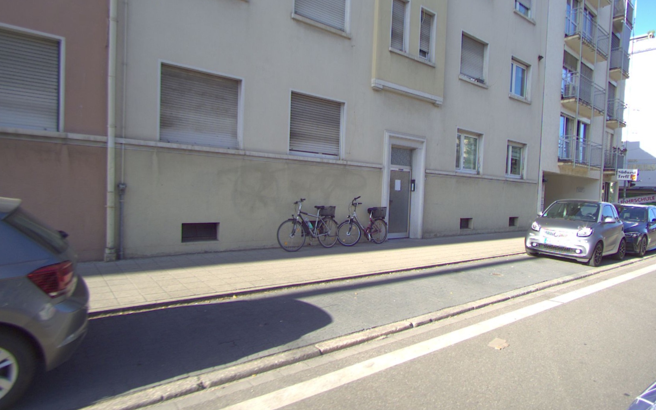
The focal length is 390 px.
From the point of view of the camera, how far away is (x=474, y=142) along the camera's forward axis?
13968 mm

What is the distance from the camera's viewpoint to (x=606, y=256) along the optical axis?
1016 cm

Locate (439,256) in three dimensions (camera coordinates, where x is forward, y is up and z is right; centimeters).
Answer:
(883, -112, 254)

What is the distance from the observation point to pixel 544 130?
16512mm

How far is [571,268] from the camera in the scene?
27.7 ft

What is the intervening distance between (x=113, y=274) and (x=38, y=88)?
10.4 ft

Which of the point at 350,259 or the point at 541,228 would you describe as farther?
the point at 541,228

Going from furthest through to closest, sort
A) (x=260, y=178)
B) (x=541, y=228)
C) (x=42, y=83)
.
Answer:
(x=541, y=228) → (x=260, y=178) → (x=42, y=83)

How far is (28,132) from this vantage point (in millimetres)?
6103

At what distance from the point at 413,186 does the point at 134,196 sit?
304 inches

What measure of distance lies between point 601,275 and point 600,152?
16.6m

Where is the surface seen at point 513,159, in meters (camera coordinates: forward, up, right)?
(16.70, 1.88, 8.03)

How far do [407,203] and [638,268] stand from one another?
19.3 feet

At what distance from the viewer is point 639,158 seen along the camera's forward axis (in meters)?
43.7

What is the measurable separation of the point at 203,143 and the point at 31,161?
281 centimetres

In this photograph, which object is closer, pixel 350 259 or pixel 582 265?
pixel 350 259

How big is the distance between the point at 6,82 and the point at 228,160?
366 cm

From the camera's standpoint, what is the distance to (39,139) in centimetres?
626

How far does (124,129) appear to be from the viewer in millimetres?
6933

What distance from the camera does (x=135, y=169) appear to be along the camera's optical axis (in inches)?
280

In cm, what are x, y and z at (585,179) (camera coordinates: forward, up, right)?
(2244, 143, 1498)

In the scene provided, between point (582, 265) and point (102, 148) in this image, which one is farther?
point (582, 265)

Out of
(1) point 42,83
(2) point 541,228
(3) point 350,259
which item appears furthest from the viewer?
(2) point 541,228
